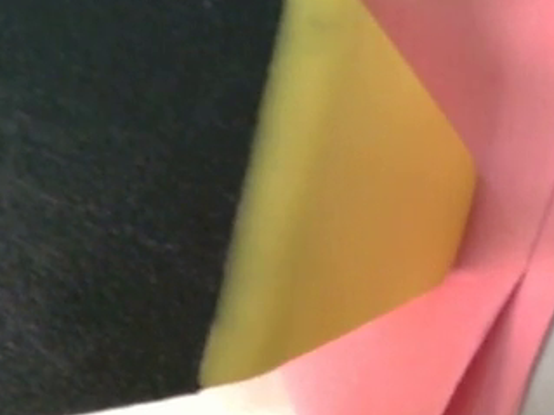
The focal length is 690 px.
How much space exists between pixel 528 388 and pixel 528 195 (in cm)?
2.2

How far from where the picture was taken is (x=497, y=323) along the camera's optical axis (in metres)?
0.080

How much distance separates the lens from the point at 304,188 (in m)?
0.057

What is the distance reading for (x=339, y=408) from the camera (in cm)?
9.4

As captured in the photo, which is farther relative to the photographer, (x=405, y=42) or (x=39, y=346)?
(x=405, y=42)

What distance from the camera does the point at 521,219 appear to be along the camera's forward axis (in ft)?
0.259

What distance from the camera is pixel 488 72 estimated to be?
84mm

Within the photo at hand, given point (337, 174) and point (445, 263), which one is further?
point (445, 263)

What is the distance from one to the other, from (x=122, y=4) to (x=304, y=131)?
0.017 metres

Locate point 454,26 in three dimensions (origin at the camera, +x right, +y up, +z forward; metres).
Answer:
(0.022, 0.022, 0.088)

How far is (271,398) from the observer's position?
4.08 inches

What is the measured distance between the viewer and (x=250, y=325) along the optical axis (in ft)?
0.183

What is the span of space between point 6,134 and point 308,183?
0.078ft

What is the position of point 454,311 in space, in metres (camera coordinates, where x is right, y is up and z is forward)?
(0.022, -0.013, 0.084)

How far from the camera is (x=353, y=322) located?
68 mm

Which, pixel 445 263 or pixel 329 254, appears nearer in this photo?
pixel 329 254

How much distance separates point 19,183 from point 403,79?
36 mm

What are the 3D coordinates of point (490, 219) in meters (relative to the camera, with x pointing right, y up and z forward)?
(0.025, -0.002, 0.082)

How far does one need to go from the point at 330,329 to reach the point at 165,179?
0.080 feet

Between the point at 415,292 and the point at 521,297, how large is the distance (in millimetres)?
12

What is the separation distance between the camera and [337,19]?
0.181ft
